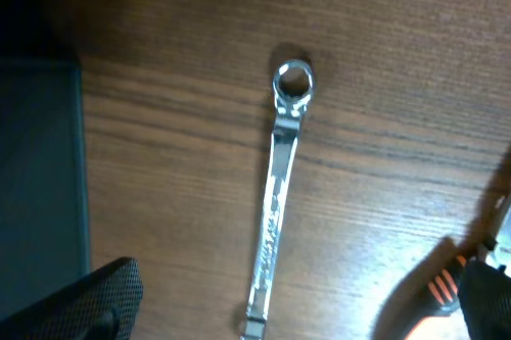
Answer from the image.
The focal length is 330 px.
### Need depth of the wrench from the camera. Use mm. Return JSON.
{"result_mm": 148}

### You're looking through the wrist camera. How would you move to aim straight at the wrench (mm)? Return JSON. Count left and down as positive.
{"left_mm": 3, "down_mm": -31}

